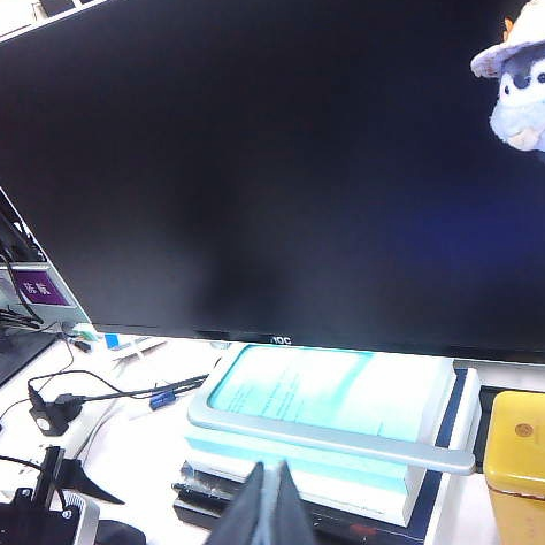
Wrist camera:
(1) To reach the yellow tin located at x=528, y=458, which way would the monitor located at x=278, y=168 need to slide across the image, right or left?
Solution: right
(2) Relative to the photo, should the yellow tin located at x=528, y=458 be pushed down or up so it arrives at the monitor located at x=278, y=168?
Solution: up
